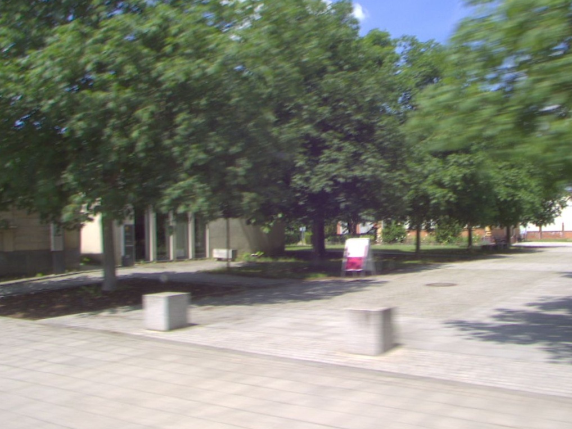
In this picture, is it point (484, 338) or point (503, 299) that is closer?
point (484, 338)

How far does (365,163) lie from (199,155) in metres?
10.7

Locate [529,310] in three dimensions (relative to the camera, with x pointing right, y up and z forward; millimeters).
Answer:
(4119, -1553, 8943)

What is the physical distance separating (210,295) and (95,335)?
4.83 meters

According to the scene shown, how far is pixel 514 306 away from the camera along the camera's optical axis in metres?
9.37

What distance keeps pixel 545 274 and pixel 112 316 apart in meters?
12.3

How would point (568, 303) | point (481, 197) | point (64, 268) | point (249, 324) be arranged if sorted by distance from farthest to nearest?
point (481, 197), point (64, 268), point (568, 303), point (249, 324)

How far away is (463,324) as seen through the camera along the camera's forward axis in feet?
25.8

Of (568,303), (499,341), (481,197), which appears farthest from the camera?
(481,197)

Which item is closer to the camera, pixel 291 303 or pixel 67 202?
pixel 291 303

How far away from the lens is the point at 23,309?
1127cm

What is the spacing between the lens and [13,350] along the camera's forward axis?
745cm

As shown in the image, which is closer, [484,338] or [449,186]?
[484,338]

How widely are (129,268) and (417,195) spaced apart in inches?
456

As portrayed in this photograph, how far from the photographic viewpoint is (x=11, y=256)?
16.8 metres

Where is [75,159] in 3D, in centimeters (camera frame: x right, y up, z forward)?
(-398, 98, 1100)

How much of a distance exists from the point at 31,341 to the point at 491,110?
22.1 feet

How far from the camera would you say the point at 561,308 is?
9145mm

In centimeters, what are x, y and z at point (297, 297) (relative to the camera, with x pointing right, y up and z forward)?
(27, -172, 1186)

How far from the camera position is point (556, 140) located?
553cm

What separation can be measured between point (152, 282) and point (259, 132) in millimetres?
7553

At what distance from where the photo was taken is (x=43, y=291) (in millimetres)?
14435

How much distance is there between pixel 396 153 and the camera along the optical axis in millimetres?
17521
